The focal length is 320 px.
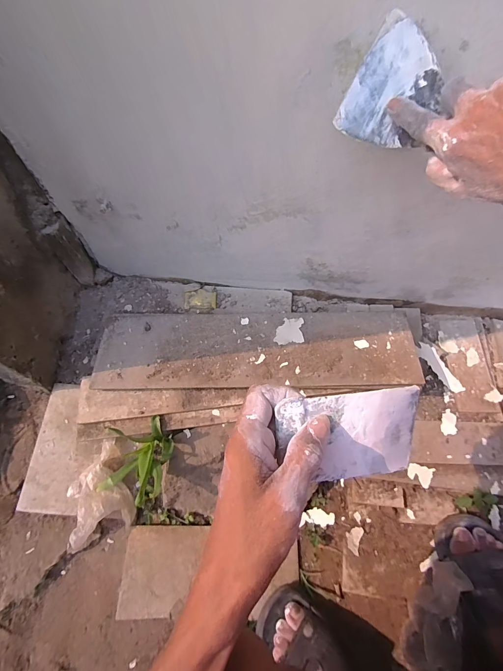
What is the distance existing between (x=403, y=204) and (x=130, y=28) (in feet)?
1.30

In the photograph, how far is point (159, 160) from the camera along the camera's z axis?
463 mm

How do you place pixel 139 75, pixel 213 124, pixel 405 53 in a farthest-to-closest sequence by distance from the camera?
pixel 213 124, pixel 139 75, pixel 405 53

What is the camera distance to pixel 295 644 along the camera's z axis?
18.64 inches

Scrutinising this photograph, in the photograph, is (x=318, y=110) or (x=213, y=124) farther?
(x=213, y=124)

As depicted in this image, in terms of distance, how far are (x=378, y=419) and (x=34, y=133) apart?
56.0 centimetres

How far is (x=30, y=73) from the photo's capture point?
0.37 m

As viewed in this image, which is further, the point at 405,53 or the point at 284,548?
the point at 405,53

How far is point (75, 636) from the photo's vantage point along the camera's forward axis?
525mm

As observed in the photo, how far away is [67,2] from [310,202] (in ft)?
1.14

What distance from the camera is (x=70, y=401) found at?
632mm

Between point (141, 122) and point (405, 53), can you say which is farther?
point (141, 122)

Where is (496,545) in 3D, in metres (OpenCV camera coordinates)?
(0.398, 0.342, 0.513)

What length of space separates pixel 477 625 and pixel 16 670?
28.49 inches

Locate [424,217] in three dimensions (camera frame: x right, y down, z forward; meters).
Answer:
(0.263, -0.179, 0.479)

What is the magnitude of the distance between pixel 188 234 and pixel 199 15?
0.957ft

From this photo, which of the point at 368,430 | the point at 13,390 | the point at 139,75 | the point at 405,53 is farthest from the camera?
the point at 13,390

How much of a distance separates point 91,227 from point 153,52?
1.027 ft

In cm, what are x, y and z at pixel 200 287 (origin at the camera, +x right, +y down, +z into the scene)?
(-11.0, -10.5, 68.3)

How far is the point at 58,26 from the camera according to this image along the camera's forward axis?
0.33m

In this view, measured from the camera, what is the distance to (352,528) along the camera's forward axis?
0.56 metres

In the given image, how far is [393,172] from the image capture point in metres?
0.42

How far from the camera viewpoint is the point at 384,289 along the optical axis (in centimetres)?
64.3
